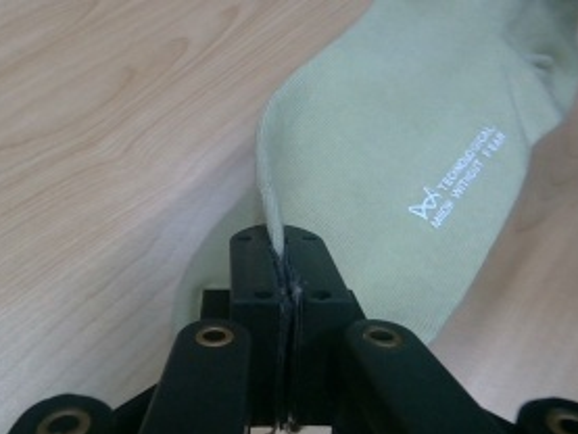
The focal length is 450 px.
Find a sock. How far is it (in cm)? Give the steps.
Location: (414, 157)
Endpoints: (278, 94), (504, 221)
Span in pixels = √((504 − 278)² + (221 − 94)²) = 259 px
Real span ≈ 7.1 cm
Distance from the camera = focal length × real span ÷ span in pixels = 450 × 7.1 ÷ 259 = 12.3 cm
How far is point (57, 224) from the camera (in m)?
0.215
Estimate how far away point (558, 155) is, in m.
0.271
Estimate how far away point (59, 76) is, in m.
0.260
